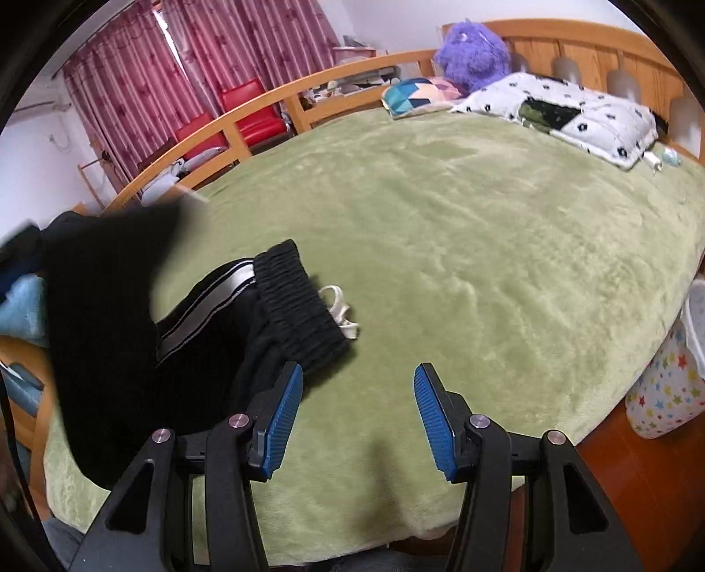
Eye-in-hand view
The camera depth at pixel (x=538, y=379) is 17.0 cm.
A string stretched from pixel (x=494, y=86) to pixel (x=469, y=344) would measure 96.8 cm.
Pixel (x=526, y=331) lies at roughly 19.9 cm from the camera.
In camera coordinates, pixel (x=423, y=523) has a depth of 13.5 cm.
In camera coordinates, pixel (x=395, y=78) has a depth of 157.2 cm.
